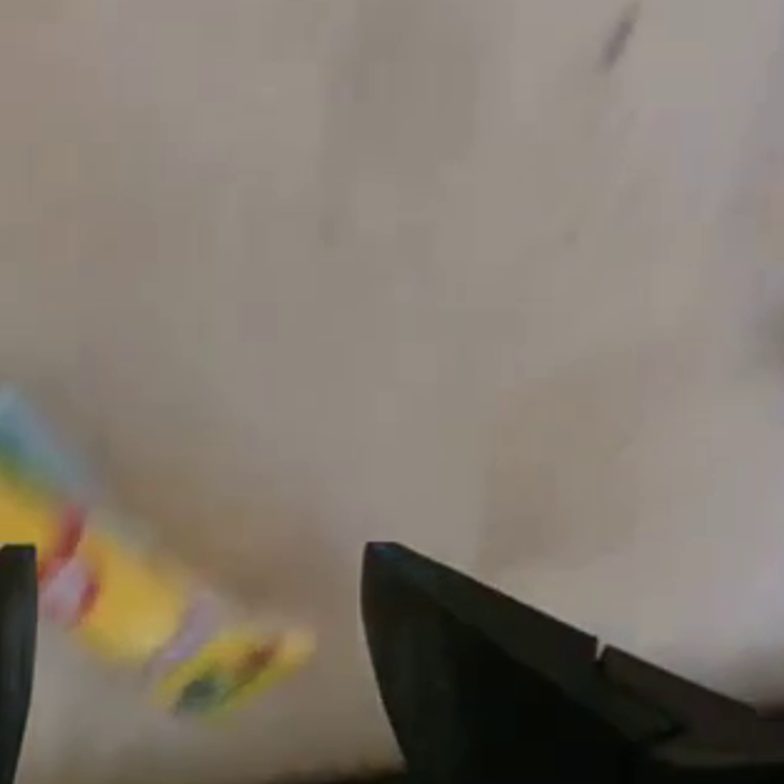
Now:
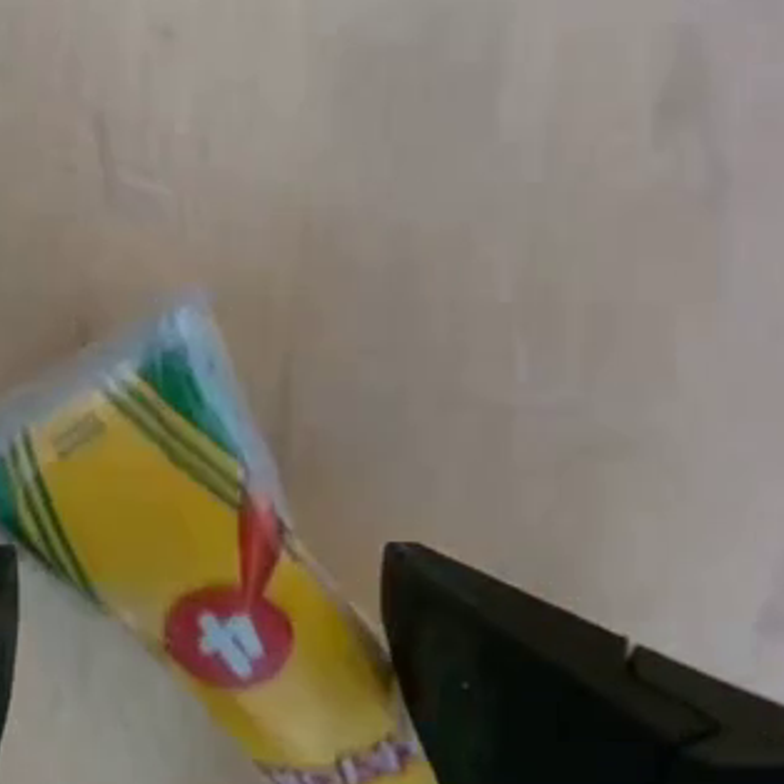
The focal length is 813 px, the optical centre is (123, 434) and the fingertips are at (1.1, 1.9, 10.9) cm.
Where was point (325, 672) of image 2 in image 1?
[132, 595]
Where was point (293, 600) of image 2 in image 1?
[101, 556]
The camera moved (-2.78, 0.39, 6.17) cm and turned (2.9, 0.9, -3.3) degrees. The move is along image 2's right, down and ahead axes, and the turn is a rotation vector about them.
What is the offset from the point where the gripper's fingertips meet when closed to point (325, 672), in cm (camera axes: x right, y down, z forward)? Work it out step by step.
Match in image 1: (132, 595)
Lens distortion: small
With the camera's turn undone = (132, 595) rotated by (-2.9, -0.9, 3.3) degrees = (109, 638)
Shift in x = 109 - 325 = -216 px
Pixels from centre = 109 - 123 = -14 px
Depth = (focal length × move right - pixels from centre × move ahead) / shift = (813 × (-2.78) - (-14) × 6.17) / (-216) = (-2260.14 - (-86.38)) / (-216) = -2173.76 / (-216) = 10.1 cm
Right of the camera = (x - centre x) × depth / focal length = (325 - 123) × 10.1 / 813 = 2.5 cm
Down from the camera = (y - centre y) × depth / focal length = (672 - 434) × 10.1 / 813 = 3.0 cm
From the fingertips = (right, down, depth) - fingertips = (2.5, 3.0, 10.1) - (1.1, 1.9, 10.9) = (1.4, 1.1, -0.8) cm
Between the fingers? yes
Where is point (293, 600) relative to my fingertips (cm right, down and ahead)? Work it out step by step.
Match in image 1: (101, 556)
Lens distortion: small
With the camera's turn undone = (101, 556) rotated by (-2.9, -0.9, 3.3) degrees = (80, 597)
Shift in x = 80 - 293 = -213 px
Pixels from centre = 80 - 123 = -43 px
Depth = (focal length × move right - pixels from centre × move ahead) / shift = (813 × (-2.78) - (-43) × 6.17) / (-213) = (-2260.14 - (-265.31)) / (-213) = -1994.83 / (-213) = 9.4 cm
Right of the camera = (x - centre x) × depth / focal length = (293 - 123) × 9.4 / 813 = 2.0 cm
Down from the camera = (y - centre y) × depth / focal length = (600 - 434) × 9.4 / 813 = 1.9 cm
From the fingertips = (right, down, depth) - fingertips = (2.0, 1.9, 9.4) - (1.1, 1.9, 10.9) = (0.9, 0.0, -1.5) cm
Between the fingers? yes
